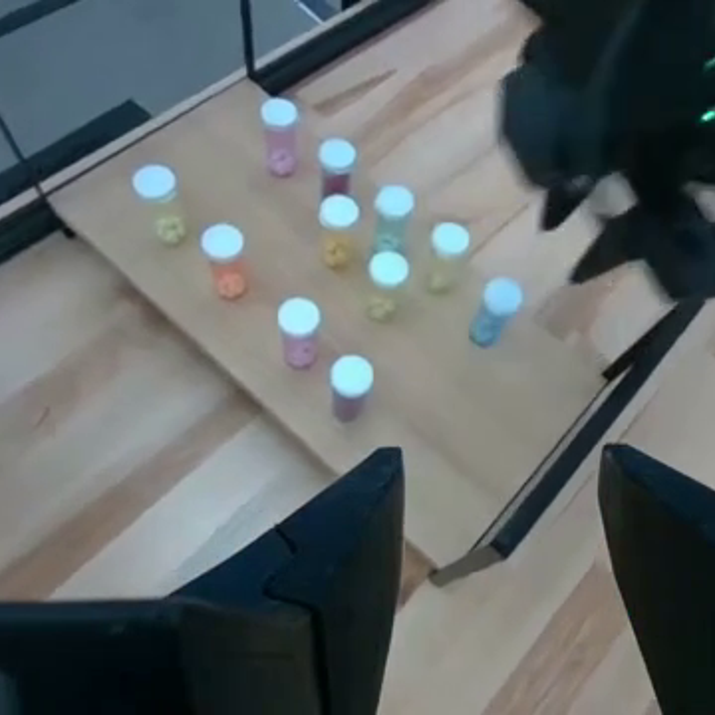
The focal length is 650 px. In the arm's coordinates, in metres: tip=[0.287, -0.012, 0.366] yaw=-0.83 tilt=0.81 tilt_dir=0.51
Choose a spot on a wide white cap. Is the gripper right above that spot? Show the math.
Wide white cap: at (350, 370)
Going straight down, the gripper lands at: (335, 614)
Error right in the picture: about -0.008 m (as if seen from straight overhead; perspective puts the point's pixel right of the landing spot)
Error up in the picture: about 0.136 m
Picture right, in the arm's axes = (cos(yaw), sin(yaw)) = (cos(-0.83), sin(-0.83)) = (0.675, -0.738)
Picture up, in the arm's axes = (-sin(yaw), cos(yaw)) = (0.738, 0.675)
Move = error right * picture right + error up * picture up = -0.008 * (0.675, -0.738) + 0.136 * (0.738, 0.675) = (0.095, 0.098) m
New position = tip + move = (0.287, -0.012) + (0.095, 0.098) = (0.382, 0.086) m
Length of the move = sqrt(0.095^2 + 0.098^2) = 0.136 m
Lined up (within 0.02 m)? 0.136 >= 0.02, so no
